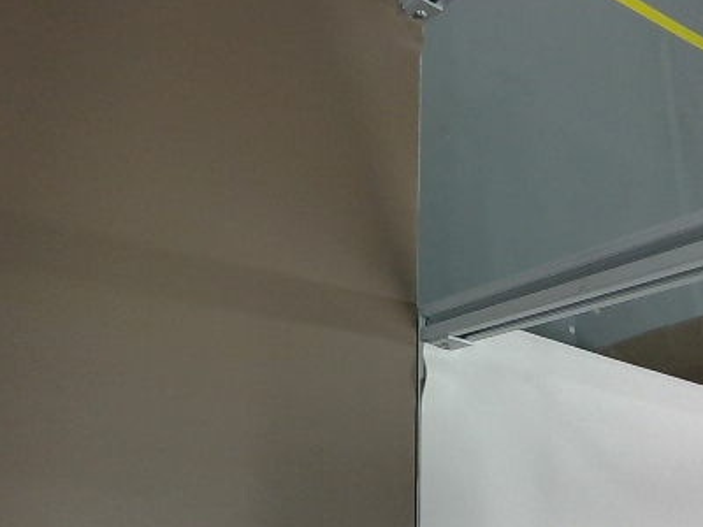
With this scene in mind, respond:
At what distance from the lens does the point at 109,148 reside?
509 mm

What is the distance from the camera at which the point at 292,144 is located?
1.968 ft

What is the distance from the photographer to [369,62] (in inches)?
26.31

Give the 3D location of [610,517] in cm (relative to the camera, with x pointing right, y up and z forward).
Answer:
(22.8, -22.5, 74.9)

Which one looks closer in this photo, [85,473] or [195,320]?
[85,473]

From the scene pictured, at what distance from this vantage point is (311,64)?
0.630 metres

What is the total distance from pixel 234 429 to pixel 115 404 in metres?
0.082

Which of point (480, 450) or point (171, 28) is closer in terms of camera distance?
point (171, 28)

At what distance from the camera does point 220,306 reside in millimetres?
538

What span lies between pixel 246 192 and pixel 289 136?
0.063 meters

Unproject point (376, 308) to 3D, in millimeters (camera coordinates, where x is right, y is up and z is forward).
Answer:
(19, -34, 618)

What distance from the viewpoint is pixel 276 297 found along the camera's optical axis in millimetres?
568

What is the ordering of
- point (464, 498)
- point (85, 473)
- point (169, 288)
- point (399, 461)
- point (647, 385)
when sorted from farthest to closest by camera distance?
point (647, 385)
point (464, 498)
point (399, 461)
point (169, 288)
point (85, 473)

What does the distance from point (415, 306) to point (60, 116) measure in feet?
0.981

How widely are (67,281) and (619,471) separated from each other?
547 mm

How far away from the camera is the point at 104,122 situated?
0.511m

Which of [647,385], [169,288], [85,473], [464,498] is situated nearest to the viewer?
[85,473]

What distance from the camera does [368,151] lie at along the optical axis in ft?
2.116

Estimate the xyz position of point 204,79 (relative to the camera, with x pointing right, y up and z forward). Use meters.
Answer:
(-0.104, 0.130, 0.566)

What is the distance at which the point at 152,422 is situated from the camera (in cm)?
48.2

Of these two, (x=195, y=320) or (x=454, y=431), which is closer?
(x=195, y=320)

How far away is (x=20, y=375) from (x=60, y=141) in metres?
0.147

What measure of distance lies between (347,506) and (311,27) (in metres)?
0.362
